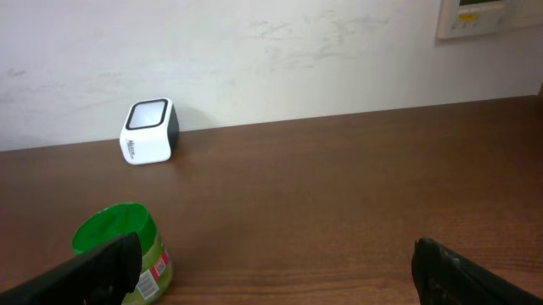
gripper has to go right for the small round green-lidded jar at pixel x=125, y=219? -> No.
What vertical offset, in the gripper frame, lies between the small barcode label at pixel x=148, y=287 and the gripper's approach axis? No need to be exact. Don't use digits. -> One hundred fifty millimetres down.
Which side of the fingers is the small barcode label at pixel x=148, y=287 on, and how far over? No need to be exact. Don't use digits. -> One hundred thirteen millimetres left.
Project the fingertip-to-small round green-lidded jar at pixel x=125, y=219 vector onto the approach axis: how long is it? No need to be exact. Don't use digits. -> One hundred thirty-five millimetres.
